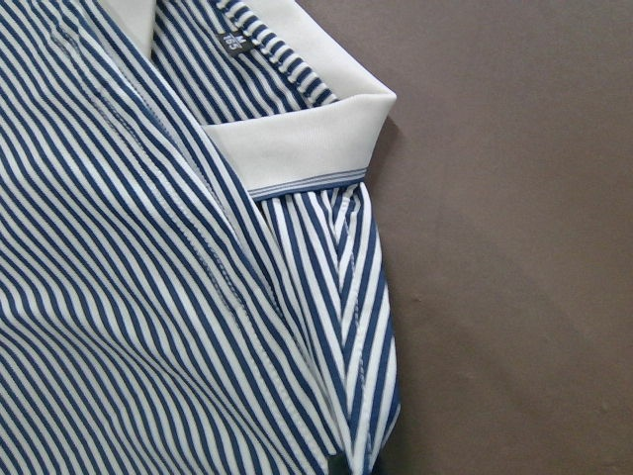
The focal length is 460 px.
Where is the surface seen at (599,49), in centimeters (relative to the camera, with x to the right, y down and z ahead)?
(12.9, -8.5, 20.9)

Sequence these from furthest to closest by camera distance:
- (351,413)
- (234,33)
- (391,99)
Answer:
1. (234,33)
2. (391,99)
3. (351,413)

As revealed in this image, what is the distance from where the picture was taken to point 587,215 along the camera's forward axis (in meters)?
0.20

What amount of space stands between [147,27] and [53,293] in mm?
139

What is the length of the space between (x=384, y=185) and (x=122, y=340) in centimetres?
14.3

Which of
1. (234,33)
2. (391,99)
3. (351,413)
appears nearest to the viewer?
(351,413)

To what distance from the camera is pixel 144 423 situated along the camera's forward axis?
21.6 cm

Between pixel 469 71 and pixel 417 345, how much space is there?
0.13 m

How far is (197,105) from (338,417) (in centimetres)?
15.5

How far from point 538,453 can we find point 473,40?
18.7cm

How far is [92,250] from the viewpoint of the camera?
0.22 metres

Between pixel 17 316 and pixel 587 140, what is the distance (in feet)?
0.92

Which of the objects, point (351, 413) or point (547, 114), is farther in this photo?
point (547, 114)

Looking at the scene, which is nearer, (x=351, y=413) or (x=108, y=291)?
(x=351, y=413)

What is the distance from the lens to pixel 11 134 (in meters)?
0.23

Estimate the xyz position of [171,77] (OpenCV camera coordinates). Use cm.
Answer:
(-7.2, -7.8, 22.5)

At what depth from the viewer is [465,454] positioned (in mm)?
197

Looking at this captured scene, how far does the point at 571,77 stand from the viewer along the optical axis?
0.21 meters

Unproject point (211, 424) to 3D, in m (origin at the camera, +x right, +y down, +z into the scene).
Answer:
(-0.047, 0.084, 0.204)

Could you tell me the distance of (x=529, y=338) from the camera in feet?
0.65

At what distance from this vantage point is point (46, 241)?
22.4cm

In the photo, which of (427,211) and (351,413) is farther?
(427,211)

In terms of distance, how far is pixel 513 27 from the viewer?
214mm
